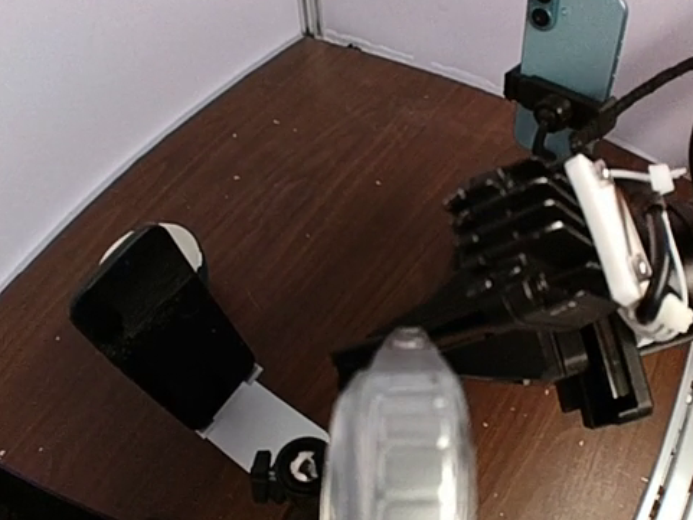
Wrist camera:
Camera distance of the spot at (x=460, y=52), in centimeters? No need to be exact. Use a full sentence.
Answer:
From where the picture was taken, the spot at (x=460, y=52) is about 71 centimeters away.
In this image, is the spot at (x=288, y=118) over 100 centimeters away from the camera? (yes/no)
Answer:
no
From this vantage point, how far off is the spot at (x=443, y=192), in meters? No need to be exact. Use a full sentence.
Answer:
In camera coordinates, the spot at (x=443, y=192) has a depth of 0.54 meters.
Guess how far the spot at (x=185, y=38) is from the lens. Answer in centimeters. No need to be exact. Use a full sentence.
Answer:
The distance between the lens and the spot at (x=185, y=38) is 63 centimeters.
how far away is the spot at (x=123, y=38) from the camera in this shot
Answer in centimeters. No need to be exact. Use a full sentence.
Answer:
Measured from the camera, the spot at (x=123, y=38) is 55 centimeters away.
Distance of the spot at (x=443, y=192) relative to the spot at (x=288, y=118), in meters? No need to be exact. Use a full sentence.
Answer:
The actual distance between the spot at (x=288, y=118) and the spot at (x=443, y=192) is close to 0.24 meters.
